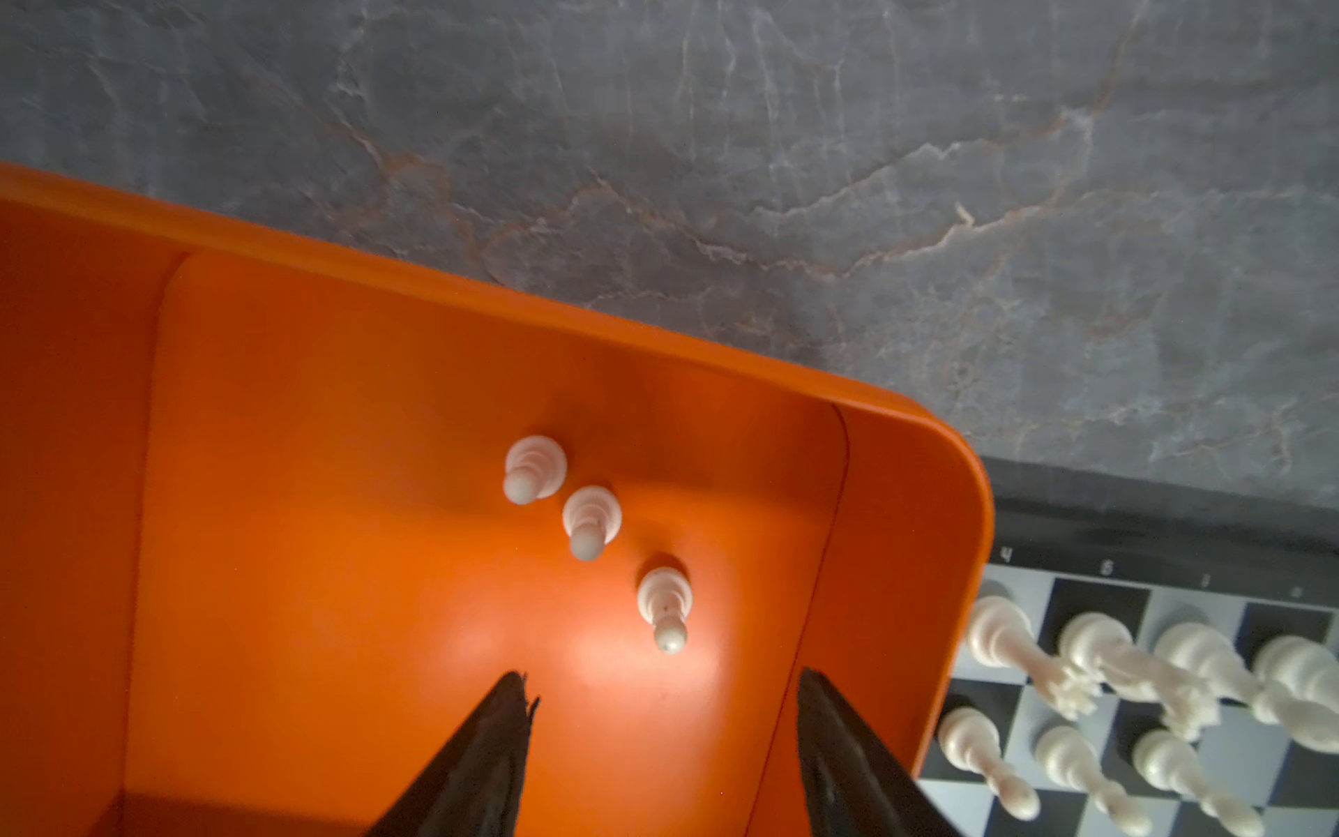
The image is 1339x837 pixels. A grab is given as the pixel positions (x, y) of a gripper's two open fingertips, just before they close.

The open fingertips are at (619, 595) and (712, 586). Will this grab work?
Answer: Yes

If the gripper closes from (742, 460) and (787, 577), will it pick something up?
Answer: No

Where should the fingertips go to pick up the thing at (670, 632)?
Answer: [[602, 600], [728, 589]]

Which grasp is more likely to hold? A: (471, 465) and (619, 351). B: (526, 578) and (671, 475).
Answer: B

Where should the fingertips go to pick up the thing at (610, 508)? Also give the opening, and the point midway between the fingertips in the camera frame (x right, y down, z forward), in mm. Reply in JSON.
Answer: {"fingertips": [[485, 439], [635, 554]], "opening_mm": 49, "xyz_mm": [-27, 18, 125]}

